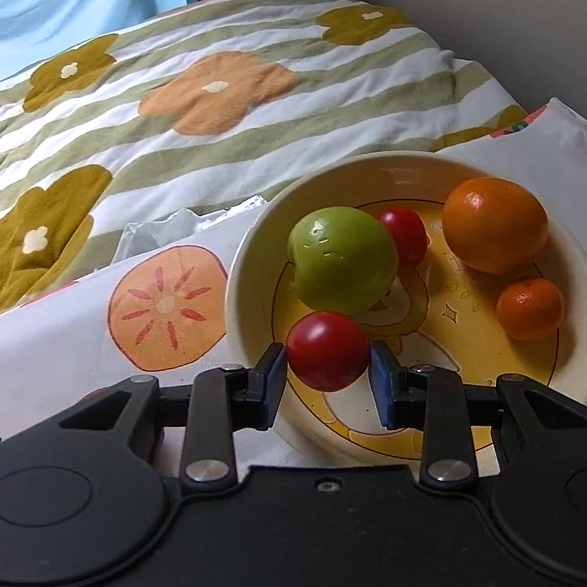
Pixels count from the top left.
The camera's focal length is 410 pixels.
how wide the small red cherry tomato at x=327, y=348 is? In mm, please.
About 31 mm.

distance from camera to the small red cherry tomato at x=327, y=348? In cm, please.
About 14.3 cm.

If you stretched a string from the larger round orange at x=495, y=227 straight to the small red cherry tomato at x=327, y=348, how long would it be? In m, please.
About 0.118 m.

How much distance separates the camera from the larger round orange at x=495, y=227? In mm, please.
About 203 mm.

